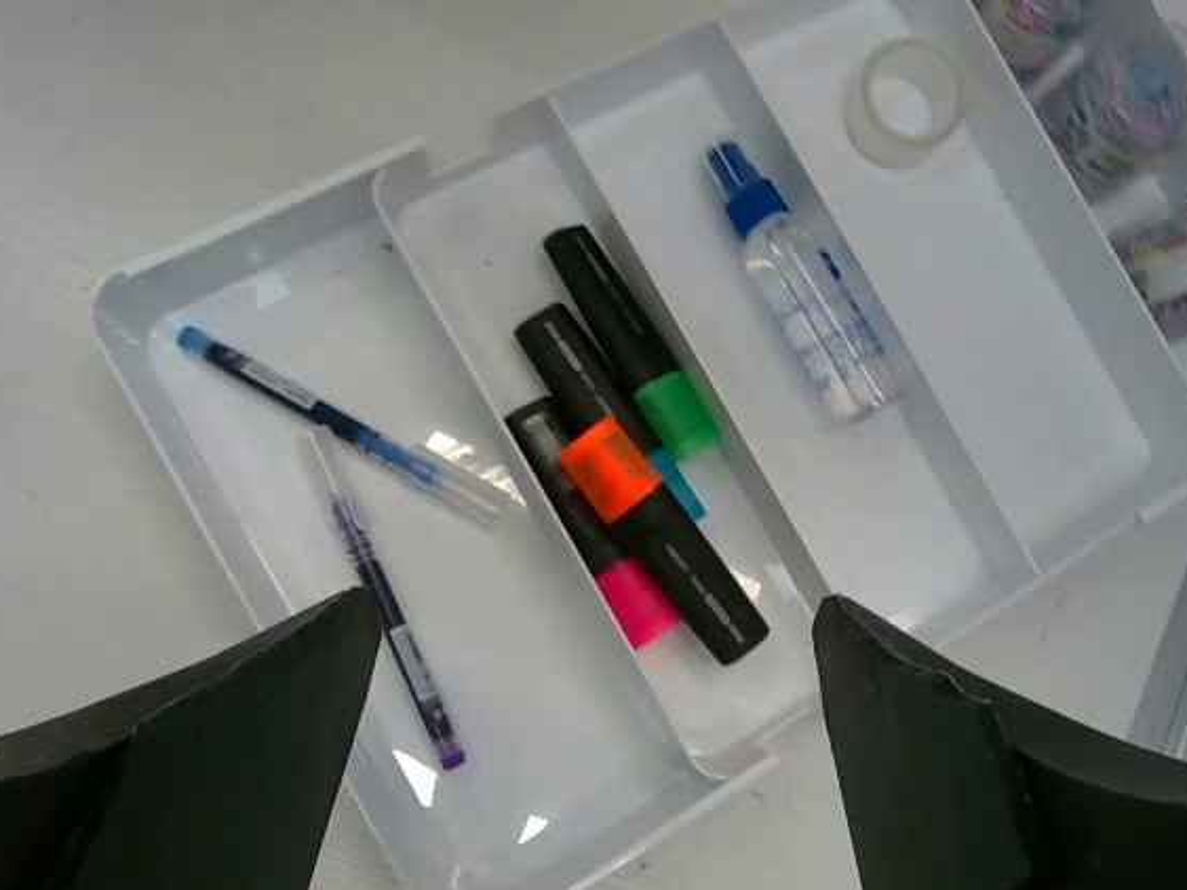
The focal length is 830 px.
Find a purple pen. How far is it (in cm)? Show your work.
Pixel: (321, 452)
Edges: (312, 431), (452, 768)
Span in pixels = √((452 - 312)² + (768 - 431)²) = 365 px
True span ≈ 14.3 cm
Depth = focal length · true span / span in pixels = 830 · 14.3 / 365 = 32.5 cm
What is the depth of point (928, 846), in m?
0.096
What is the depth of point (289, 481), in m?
0.324
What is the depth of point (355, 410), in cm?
33.0
